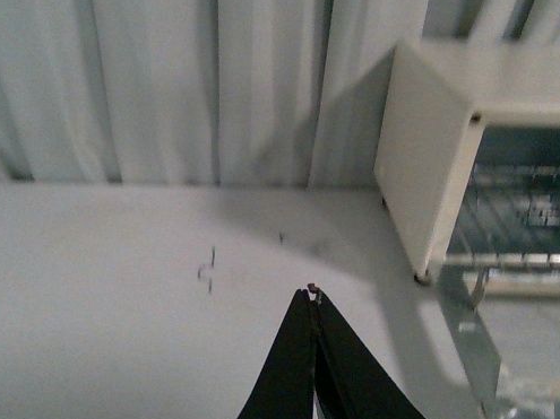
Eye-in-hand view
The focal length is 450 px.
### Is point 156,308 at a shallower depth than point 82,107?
Yes.

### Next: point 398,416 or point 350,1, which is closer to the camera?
Point 398,416, by the look of it.

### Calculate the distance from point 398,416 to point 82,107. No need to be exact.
55 centimetres

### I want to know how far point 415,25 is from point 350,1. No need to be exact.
Best guess: 8 centimetres.

